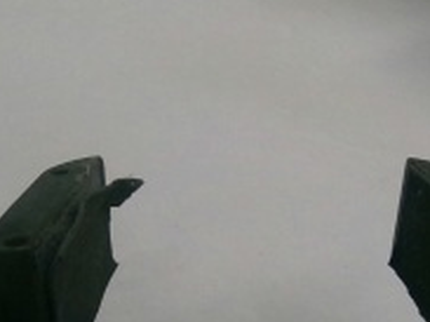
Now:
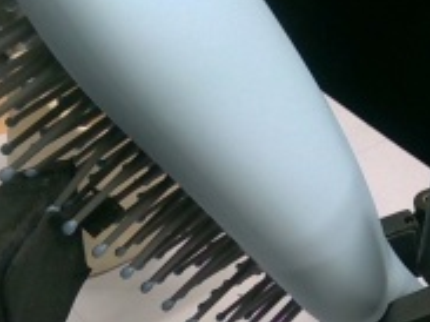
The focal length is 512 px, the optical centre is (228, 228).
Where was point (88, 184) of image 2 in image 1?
out of view
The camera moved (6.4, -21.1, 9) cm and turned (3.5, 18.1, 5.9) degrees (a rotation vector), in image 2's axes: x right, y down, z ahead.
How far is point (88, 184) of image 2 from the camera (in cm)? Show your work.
Match in image 1: out of view, so can't triangulate
Depth ~ 9.9 cm
